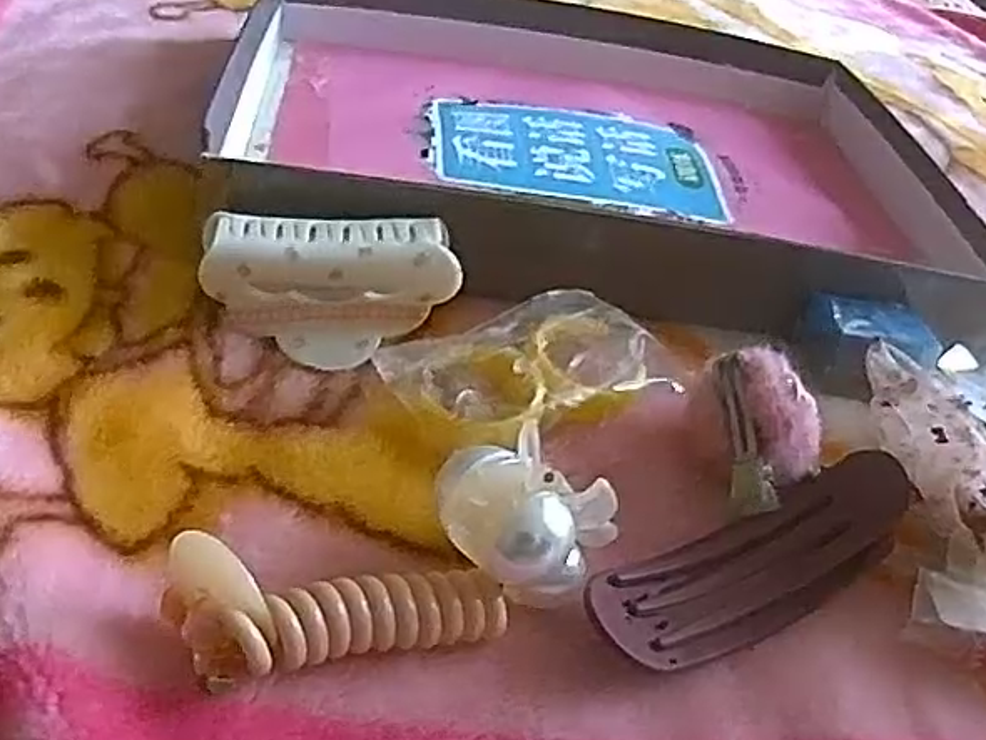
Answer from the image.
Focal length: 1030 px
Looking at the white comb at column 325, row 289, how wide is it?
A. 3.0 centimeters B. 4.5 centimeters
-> B. 4.5 centimeters
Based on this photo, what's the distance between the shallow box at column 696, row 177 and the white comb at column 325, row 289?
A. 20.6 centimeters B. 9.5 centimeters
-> A. 20.6 centimeters
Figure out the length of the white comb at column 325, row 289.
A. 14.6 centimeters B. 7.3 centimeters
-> B. 7.3 centimeters
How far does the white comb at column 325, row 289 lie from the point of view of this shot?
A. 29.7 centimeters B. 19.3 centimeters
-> A. 29.7 centimeters
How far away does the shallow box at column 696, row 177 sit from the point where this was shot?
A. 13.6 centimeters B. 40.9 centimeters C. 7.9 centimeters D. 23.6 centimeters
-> B. 40.9 centimeters
